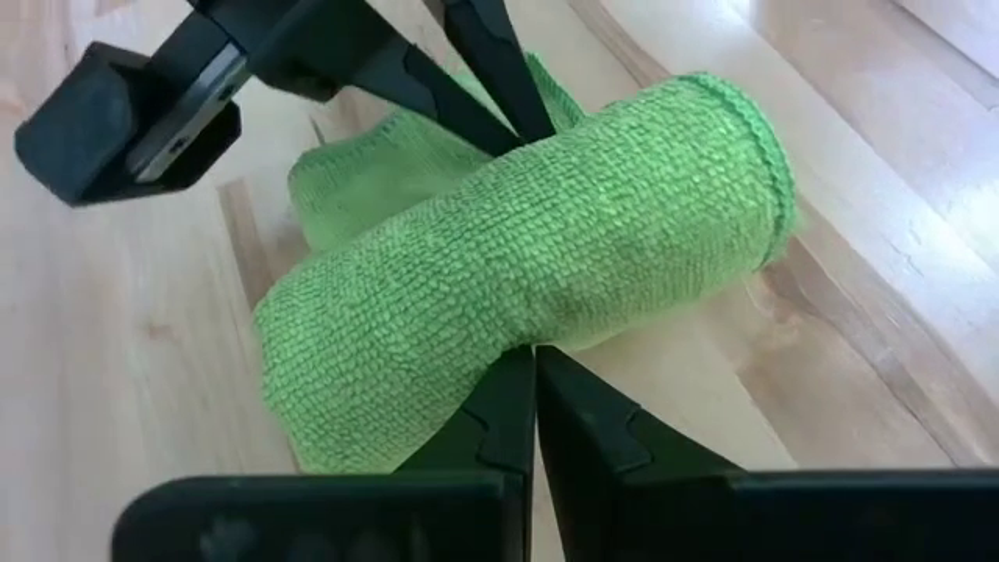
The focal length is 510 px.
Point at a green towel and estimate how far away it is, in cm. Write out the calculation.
Pixel: (536, 247)
Edge pixels: (264, 359), (742, 94)
Apparent span = sqrt((742 - 264)^2 + (359 - 94)^2) = 547 px
Real span ≈ 11.9 cm
Distance from the camera = focal length * real span / apparent span = 510 * 11.9 / 547 = 11.1 cm
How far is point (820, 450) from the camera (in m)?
0.14
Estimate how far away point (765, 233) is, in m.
0.11
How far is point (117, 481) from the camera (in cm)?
15.7
